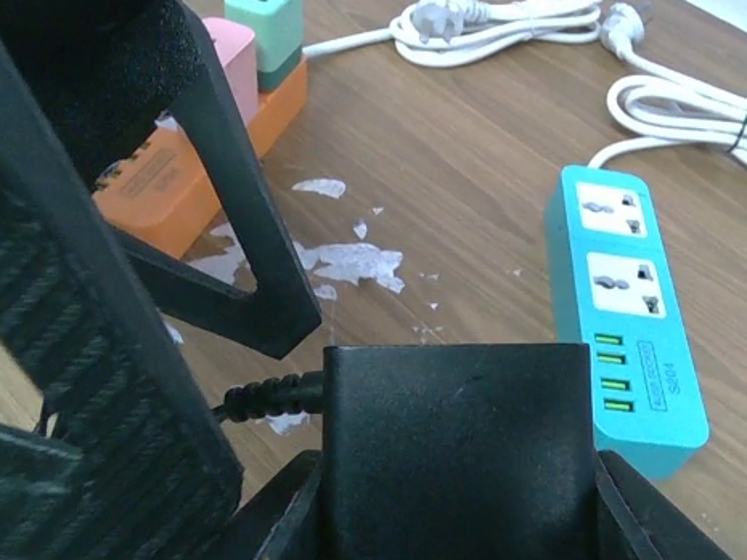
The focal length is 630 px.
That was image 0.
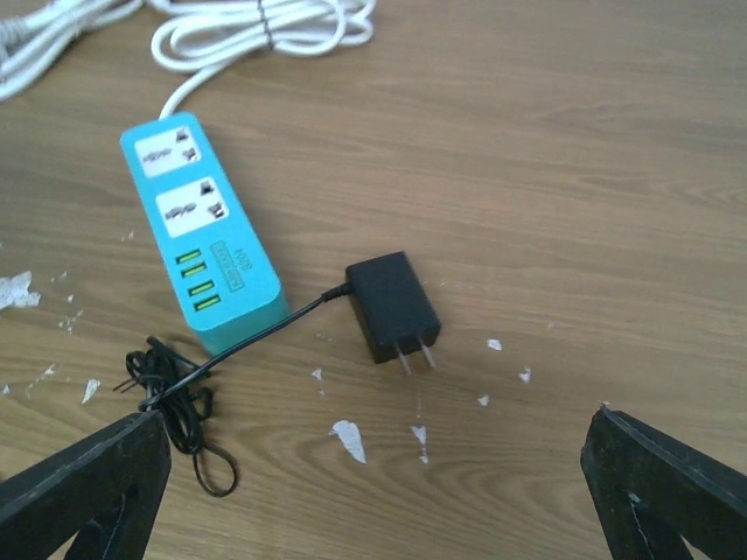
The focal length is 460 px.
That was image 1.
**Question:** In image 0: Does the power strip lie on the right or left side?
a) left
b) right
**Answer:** b)

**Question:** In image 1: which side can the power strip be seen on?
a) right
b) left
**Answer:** b)

